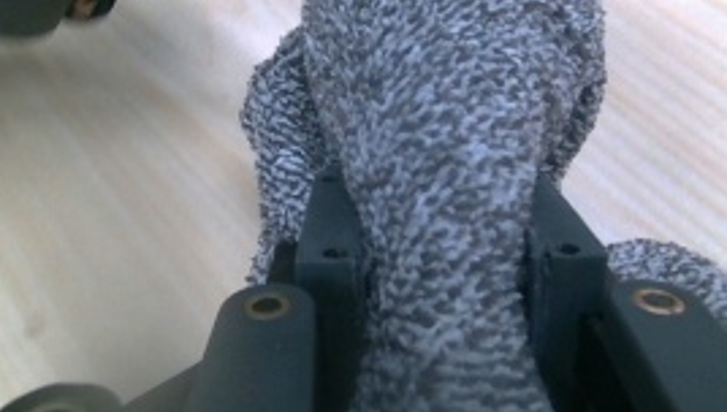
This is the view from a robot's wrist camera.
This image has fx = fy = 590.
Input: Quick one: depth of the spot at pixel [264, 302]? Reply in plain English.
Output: Close to 2.8in.
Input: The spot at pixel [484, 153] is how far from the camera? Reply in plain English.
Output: Its depth is about 3.2in.
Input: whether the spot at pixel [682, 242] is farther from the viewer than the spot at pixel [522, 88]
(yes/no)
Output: yes
